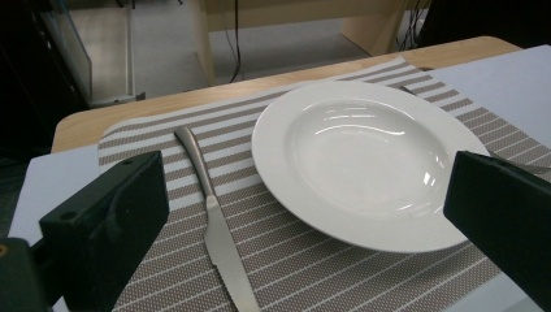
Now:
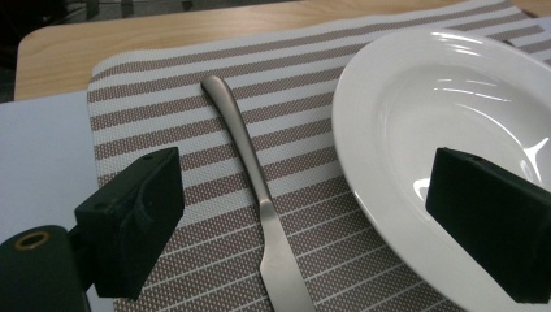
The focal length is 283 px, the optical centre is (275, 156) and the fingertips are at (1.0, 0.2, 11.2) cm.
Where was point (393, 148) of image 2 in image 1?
[302, 159]
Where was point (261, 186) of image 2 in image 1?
[209, 189]
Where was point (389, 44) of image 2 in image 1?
[294, 94]
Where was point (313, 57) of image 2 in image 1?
[255, 111]
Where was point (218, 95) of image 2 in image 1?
[185, 138]
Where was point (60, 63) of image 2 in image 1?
[83, 132]
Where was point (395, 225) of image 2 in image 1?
[291, 197]
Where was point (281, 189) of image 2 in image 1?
[224, 190]
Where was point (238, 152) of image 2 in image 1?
[196, 171]
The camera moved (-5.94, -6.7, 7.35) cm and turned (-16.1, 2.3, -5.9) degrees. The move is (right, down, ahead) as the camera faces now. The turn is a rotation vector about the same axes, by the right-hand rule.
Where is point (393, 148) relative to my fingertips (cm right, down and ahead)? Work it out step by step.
Same point in image 1: (302, 159)
Lens distortion: small
With the camera's turn undone = (302, 159) rotated by (16.1, -2.3, 5.9) degrees = (295, 80)
Shift in x = 295 - 393 = -98 px
Pixels from centre = 295 - 275 = 20 px
Depth = (focal length · move right - pixels from centre · move ahead) / shift = (283 · (-5.94) - 20 · 7.35) / (-98) = (-1681.02 - 147) / (-98) = -1828.02 / (-98) = 18.7 cm
Right of the camera = (x - centre x) · depth / focal length = (393 - 275) · 18.7 / 283 = 7.8 cm
Down from the camera = (y - centre y) · depth / focal length = (148 - 156) · 18.7 / 283 = -0.5 cm
From the fingertips = (right, down, depth) - fingertips = (7.8, -0.5, 18.7) - (1.0, 0.2, 11.2) = (6.8, -0.7, 7.5) cm
Between the fingers? no
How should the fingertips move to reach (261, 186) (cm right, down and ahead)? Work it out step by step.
Same point in image 1: (209, 189)
Lens distortion: small
With the camera's turn undone = (209, 189) rotated by (16.1, -2.3, 5.9) degrees = (197, 101)
Shift in y = 101 - 186 = -85 px
Pixels from centre = 101 - 156 = -55 px
Depth = (focal length · move down - pixels from centre · move ahead) / shift = (283 · (-6.7) - (-55) · 7.35) / (-85) = (-1896.1 - (-404.25)) / (-85) = -1491.85 / (-85) = 17.6 cm
Right of the camera = (x - centre x) · depth / focal length = (261 - 275) · 17.6 / 283 = -0.9 cm
Down from the camera = (y - centre y) · depth / focal length = (186 - 156) · 17.6 / 283 = 1.9 cm
From the fingertips = (right, down, depth) - fingertips = (-0.9, 1.9, 17.6) - (1.0, 0.2, 11.2) = (-1.9, 1.7, 6.4) cm
Between the fingers? no
